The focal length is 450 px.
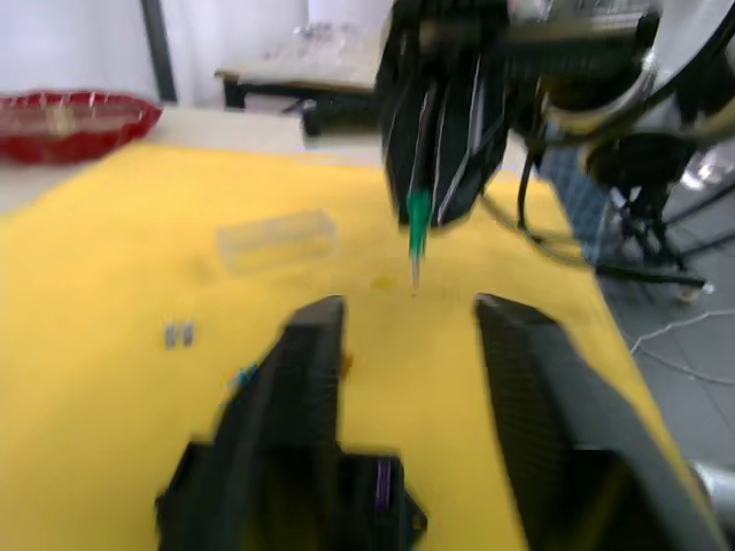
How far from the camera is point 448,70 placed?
138mm

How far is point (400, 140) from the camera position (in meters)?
0.136

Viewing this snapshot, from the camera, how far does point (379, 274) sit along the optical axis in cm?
35.3

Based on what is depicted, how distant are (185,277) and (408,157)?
26.0 centimetres

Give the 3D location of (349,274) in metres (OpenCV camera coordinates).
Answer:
(-0.011, 0.002, 0.351)

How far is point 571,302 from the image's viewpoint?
332 mm

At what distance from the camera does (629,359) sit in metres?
0.289

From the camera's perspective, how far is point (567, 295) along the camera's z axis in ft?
1.109

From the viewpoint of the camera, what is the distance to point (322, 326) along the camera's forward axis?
79 mm

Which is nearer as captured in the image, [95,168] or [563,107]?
[563,107]

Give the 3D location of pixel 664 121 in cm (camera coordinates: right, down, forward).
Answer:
(19.9, -10.0, 29.5)

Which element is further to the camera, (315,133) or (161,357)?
(161,357)

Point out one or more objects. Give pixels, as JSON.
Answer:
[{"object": "clear cover", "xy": [277, 238]}]

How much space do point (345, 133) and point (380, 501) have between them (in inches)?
5.39

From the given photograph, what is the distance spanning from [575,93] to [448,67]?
19.1 cm

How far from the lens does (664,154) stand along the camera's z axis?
0.305 metres

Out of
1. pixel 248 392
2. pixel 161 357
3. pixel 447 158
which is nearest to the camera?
pixel 248 392

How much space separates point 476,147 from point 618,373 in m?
0.220
